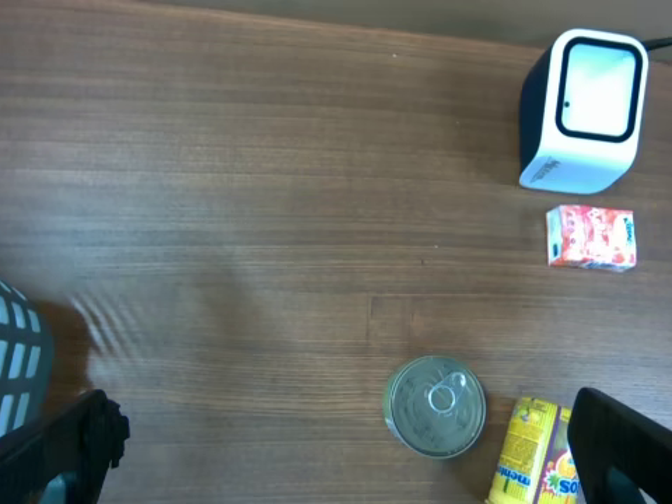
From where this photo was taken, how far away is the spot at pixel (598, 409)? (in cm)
8.4

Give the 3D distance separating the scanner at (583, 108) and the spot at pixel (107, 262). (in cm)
42.4

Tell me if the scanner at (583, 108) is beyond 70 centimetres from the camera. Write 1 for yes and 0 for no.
0

